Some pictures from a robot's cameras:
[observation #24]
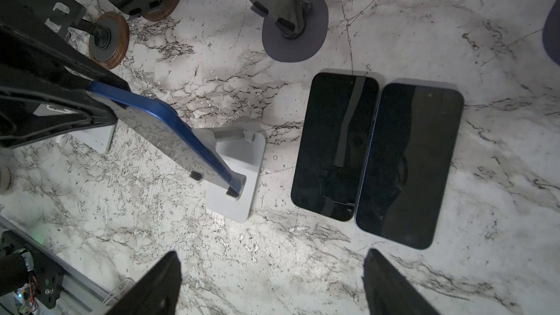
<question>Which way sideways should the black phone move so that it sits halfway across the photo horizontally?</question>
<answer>left</answer>
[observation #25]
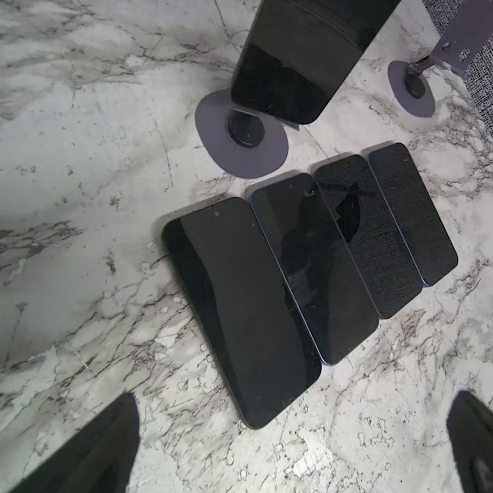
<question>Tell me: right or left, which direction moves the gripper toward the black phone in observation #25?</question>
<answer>right</answer>
